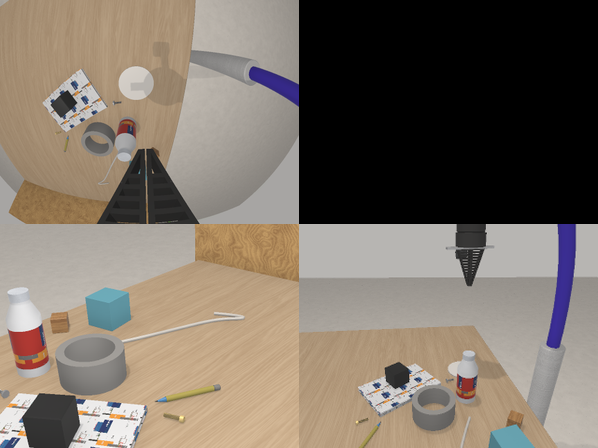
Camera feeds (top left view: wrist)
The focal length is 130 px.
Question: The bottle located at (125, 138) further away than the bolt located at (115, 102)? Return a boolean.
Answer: false

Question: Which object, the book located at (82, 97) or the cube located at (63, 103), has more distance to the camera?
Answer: the book

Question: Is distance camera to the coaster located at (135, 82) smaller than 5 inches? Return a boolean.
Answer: false

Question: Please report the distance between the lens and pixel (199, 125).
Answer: 46.0 inches

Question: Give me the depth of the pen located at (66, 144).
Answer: 15.6 inches

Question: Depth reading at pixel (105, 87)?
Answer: 12.8 inches

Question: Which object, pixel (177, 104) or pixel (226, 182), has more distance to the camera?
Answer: pixel (226, 182)

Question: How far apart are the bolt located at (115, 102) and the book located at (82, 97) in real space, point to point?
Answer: 3.8 inches

